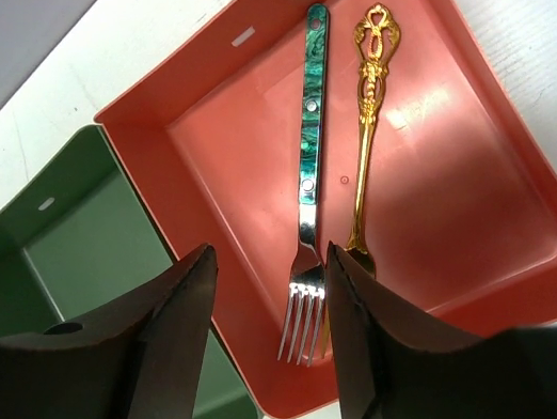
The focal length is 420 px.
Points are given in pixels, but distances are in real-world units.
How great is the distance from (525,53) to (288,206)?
0.15 m

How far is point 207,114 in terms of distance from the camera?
280mm

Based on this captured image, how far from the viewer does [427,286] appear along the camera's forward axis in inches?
9.60

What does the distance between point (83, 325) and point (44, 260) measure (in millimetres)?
325

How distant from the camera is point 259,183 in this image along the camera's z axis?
27.4cm

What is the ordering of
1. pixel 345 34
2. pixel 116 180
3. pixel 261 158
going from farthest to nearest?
pixel 116 180 > pixel 261 158 > pixel 345 34

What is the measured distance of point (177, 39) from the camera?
0.925ft

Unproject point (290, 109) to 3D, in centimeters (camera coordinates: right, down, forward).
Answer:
(0.8, -6.2, 25.8)

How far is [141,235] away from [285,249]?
0.12 meters

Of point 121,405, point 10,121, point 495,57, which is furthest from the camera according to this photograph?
point 10,121

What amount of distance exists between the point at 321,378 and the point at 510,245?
0.13 meters

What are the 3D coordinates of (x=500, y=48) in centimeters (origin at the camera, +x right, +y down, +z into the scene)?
(11.6, -8.4, 21.2)

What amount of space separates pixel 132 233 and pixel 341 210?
162 mm

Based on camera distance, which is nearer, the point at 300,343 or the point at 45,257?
the point at 300,343

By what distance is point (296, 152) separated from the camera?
0.857 feet

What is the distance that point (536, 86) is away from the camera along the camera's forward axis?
209 millimetres

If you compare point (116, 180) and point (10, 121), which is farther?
point (10, 121)

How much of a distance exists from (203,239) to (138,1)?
0.17 metres

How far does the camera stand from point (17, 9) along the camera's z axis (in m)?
0.28

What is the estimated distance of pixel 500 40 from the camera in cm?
21.2

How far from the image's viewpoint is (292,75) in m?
0.25

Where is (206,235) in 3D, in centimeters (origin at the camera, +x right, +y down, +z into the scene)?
(-4.6, 1.7, 27.0)

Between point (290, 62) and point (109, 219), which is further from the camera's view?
point (109, 219)
